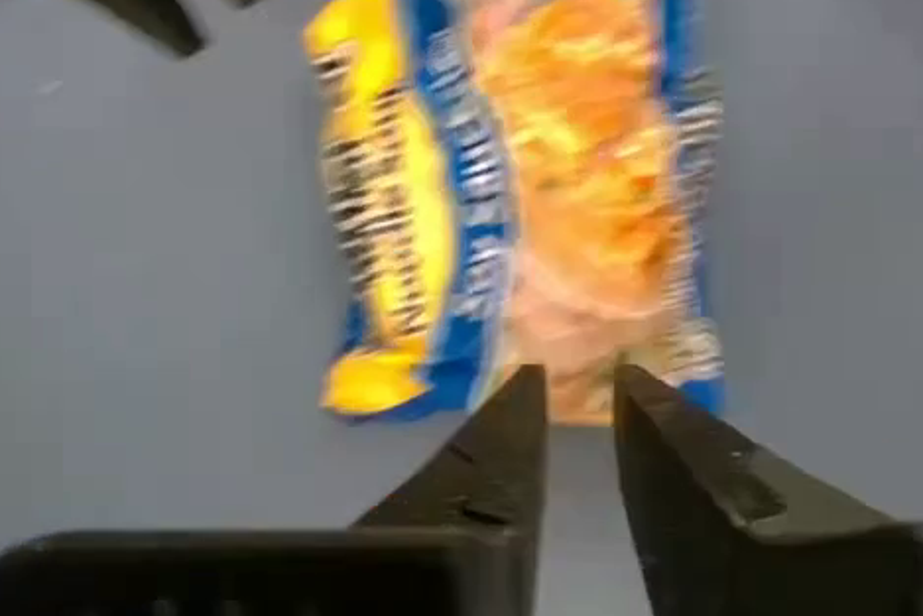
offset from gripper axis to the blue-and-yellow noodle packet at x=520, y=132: left by 13 millimetres / up by 37 millimetres
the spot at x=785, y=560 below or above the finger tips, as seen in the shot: below
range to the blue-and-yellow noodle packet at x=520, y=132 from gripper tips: 68 millimetres
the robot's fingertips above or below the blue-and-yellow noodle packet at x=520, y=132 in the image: below
